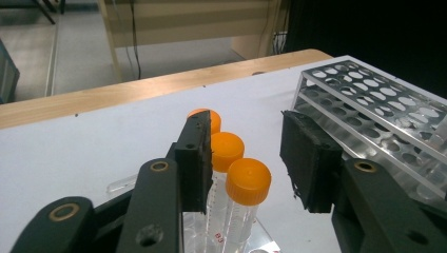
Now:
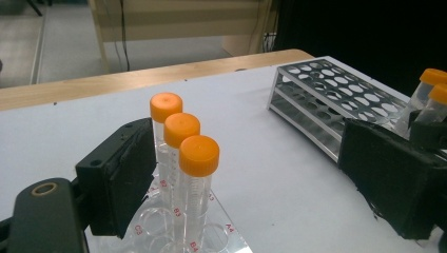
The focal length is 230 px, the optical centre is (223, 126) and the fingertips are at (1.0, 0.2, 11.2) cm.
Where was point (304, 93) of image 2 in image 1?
[329, 97]
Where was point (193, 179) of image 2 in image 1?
[239, 207]
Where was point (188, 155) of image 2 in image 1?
[236, 181]
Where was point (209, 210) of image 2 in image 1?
[250, 234]
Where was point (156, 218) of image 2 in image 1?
[195, 242]
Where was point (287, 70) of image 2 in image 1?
[312, 74]
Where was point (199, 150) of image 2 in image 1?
[249, 176]
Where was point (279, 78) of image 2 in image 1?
[304, 82]
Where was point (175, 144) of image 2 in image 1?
[219, 168]
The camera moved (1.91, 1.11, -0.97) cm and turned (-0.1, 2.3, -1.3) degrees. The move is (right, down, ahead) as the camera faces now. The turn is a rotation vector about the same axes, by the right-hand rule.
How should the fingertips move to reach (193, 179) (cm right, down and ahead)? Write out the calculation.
In image 1: (239, 207)
Lens distortion: small
Corrected for the turn = (239, 207) rotated by (0.1, -2.3, 1.3) degrees = (228, 207)
Parallax in x = 228 - 193 = 35 px
Pixels from centre = 228 - 223 = 5 px
Depth = (focal length * move right - pixels from centre * move ahead) / parallax = (230 * 1.91 - 5 * (-0.97)) / 35 = (439.3 - (-4.85)) / 35 = 444.15 / 35 = 12.7 cm
Right of the camera = (x - centre x) * depth / focal length = (193 - 223) * 12.7 / 230 = -1.7 cm
Down from the camera = (y - centre y) * depth / focal length = (179 - 126) * 12.7 / 230 = 2.9 cm
From the fingertips = (right, down, depth) - fingertips = (-1.7, 2.9, 12.7) - (1.0, 0.2, 11.2) = (-2.7, 2.7, 1.5) cm
Between the fingers? no
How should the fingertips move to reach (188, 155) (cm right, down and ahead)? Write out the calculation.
In image 1: (236, 181)
Lens distortion: small
Corrected for the turn = (236, 181) rotated by (0.1, -2.3, 1.3) degrees = (226, 181)
Parallax in x = 226 - 188 = 38 px
Pixels from centre = 226 - 223 = 3 px
Depth = (focal length * move right - pixels from centre * move ahead) / parallax = (230 * 1.91 - 3 * (-0.97)) / 38 = (439.3 - (-2.91)) / 38 = 442.21 / 38 = 11.6 cm
Right of the camera = (x - centre x) * depth / focal length = (188 - 223) * 11.6 / 230 = -1.8 cm
Down from the camera = (y - centre y) * depth / focal length = (155 - 126) * 11.6 / 230 = 1.5 cm
From the fingertips = (right, down, depth) - fingertips = (-1.8, 1.5, 11.6) - (1.0, 0.2, 11.2) = (-2.8, 1.3, 0.4) cm
Between the fingers? maybe
